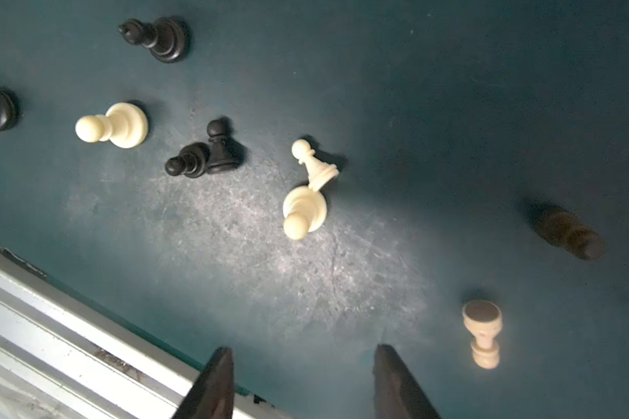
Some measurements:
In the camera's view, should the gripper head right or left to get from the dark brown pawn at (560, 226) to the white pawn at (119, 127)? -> Left.
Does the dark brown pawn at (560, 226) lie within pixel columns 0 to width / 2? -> No.
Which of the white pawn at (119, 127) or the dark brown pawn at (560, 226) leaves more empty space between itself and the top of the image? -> The dark brown pawn.
